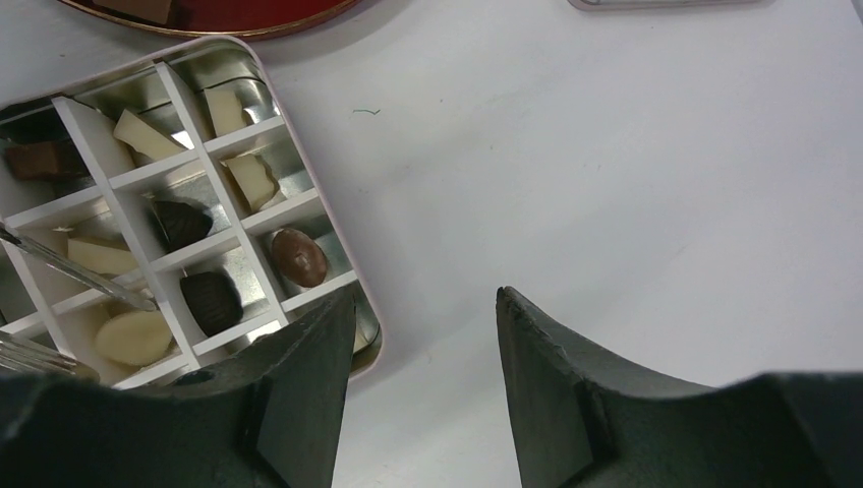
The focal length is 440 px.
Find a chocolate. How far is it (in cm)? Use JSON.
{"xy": [297, 254], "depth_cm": 23.3}
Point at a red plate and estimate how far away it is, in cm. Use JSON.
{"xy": [252, 19], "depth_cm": 25.8}
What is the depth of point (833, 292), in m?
0.34
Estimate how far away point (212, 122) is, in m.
0.24
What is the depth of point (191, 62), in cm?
22.2
